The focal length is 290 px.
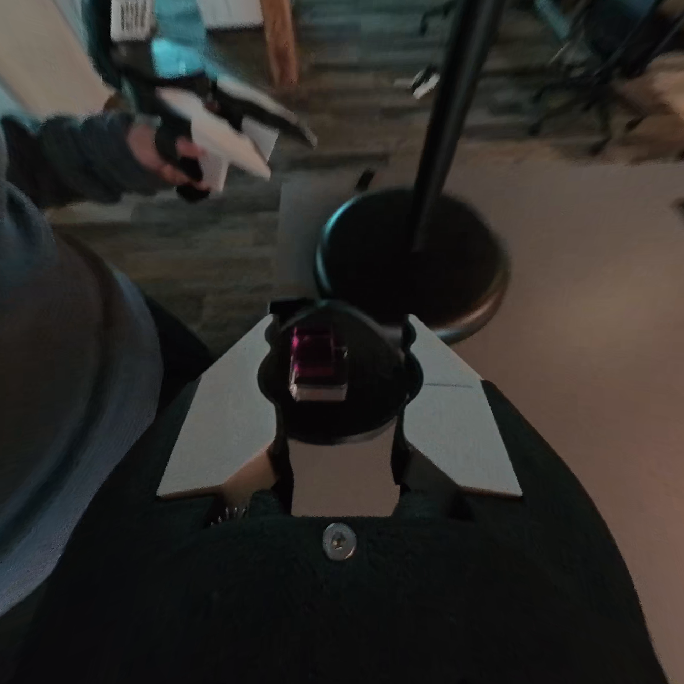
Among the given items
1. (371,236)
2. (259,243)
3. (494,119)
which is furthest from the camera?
(494,119)

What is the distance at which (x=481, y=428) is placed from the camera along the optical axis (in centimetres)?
7.5

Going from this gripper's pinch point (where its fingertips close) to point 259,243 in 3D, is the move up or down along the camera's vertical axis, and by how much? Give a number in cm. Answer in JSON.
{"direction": "up", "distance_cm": 50.7}

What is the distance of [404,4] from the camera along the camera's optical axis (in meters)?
2.815

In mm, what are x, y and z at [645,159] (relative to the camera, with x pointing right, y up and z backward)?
(1857, 1114, -1755)

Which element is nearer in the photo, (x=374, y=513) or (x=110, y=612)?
(x=110, y=612)

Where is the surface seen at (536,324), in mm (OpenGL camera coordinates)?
(230, 21, -338)

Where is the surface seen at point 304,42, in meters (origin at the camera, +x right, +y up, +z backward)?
(-0.325, 2.617, -2.506)

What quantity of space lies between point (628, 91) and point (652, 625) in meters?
3.312

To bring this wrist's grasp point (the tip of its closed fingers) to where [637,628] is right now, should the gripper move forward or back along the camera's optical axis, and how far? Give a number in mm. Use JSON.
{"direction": "back", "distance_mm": 109}

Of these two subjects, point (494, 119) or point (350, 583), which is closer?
point (350, 583)

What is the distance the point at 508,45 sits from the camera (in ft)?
7.908

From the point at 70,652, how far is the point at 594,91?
2.809 m

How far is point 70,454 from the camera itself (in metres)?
0.217

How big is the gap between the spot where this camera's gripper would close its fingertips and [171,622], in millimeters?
127

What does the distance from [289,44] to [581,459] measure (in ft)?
9.385

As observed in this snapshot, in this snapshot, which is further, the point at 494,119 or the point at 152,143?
the point at 494,119

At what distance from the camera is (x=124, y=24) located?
0.226m

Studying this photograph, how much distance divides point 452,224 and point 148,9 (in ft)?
1.137

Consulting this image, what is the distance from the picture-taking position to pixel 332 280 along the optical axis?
34.1 centimetres

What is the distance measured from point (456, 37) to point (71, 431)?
38.3 centimetres

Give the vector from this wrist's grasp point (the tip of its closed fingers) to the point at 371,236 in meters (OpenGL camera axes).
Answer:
(0.037, 0.120, -0.209)

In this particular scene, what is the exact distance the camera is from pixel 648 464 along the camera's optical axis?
0.272 metres

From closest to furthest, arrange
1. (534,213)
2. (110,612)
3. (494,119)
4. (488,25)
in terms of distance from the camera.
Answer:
1. (110,612)
2. (488,25)
3. (534,213)
4. (494,119)

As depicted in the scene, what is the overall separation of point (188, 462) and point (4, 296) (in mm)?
225

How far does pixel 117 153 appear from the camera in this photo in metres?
0.272

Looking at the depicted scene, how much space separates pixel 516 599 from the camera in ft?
0.142
